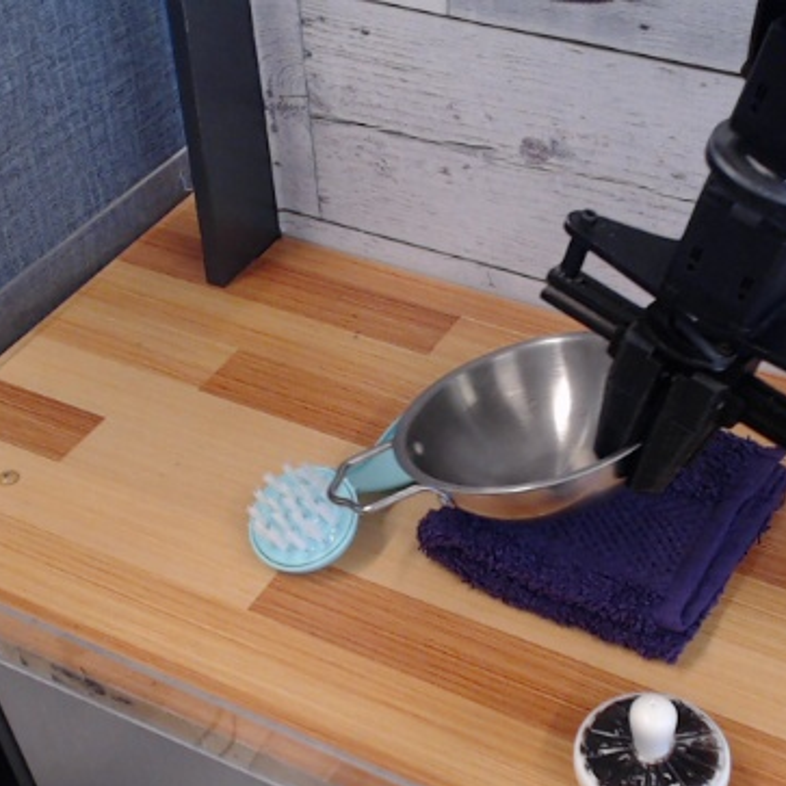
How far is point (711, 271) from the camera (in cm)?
35.7
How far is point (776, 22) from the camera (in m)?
0.318
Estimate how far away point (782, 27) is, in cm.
31.7
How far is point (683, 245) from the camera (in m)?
0.359
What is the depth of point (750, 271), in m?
0.350
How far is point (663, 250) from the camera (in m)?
0.383
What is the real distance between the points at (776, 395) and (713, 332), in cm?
3.0
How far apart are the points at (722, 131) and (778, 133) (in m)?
0.020
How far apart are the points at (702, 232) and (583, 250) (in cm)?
4.6
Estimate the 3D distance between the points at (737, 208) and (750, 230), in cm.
0.7
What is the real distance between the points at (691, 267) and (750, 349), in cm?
2.8
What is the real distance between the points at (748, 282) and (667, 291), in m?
0.025
